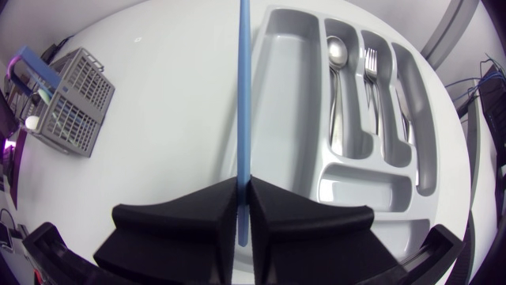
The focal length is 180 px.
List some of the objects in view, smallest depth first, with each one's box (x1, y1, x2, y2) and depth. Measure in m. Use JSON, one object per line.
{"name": "gray cutlery tray", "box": [251, 6, 438, 260], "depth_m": 0.204}
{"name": "metal fork", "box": [365, 48, 384, 157], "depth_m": 0.235}
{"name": "metal spoon", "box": [327, 36, 348, 155], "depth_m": 0.237}

